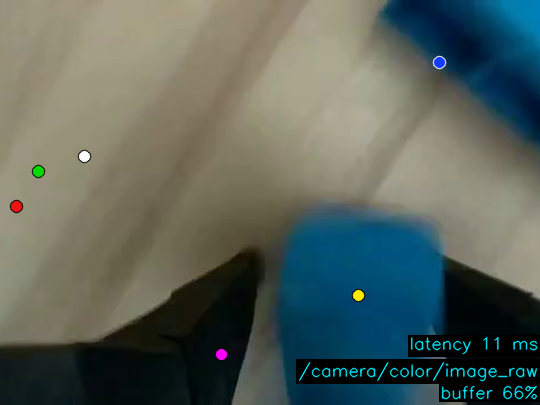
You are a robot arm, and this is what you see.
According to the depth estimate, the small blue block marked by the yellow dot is 87 mm from the camera.
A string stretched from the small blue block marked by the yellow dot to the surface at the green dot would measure 95 mm.
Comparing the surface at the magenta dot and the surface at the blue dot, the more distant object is the surface at the blue dot.
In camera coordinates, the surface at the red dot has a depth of 110 mm.
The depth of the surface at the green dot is 109 mm.
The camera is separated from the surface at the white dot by 109 mm.
